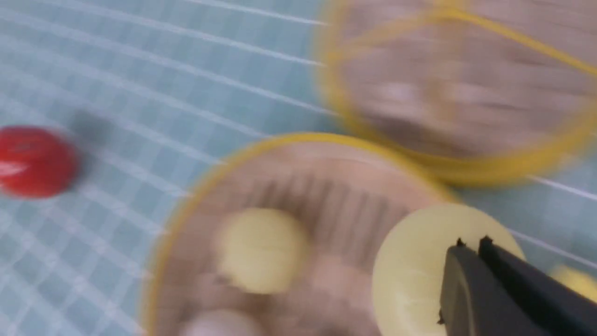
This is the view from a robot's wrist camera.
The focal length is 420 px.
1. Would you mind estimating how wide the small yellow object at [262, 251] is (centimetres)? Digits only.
5.7
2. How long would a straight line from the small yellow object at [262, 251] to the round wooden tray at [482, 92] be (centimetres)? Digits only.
17.6
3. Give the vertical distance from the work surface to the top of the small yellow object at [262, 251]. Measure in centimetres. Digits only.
6.1
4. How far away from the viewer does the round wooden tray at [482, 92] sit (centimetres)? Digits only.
27.9
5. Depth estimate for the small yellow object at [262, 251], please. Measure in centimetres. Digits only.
26.2
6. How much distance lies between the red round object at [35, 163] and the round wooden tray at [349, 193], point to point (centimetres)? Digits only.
29.1
